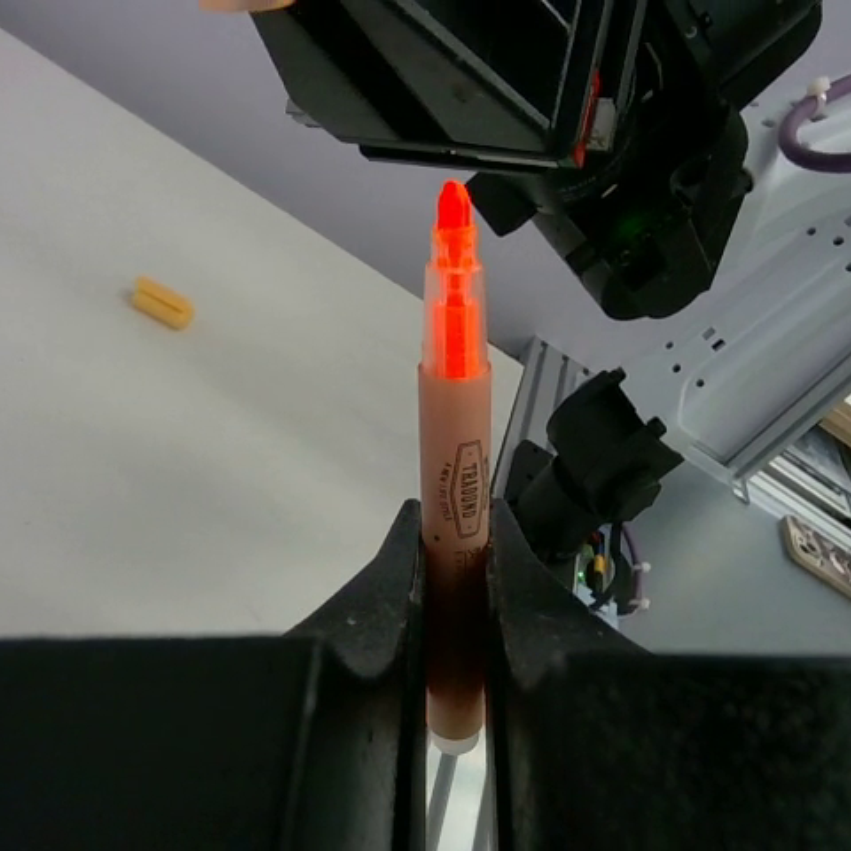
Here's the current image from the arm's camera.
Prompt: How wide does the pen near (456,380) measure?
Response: 10 mm

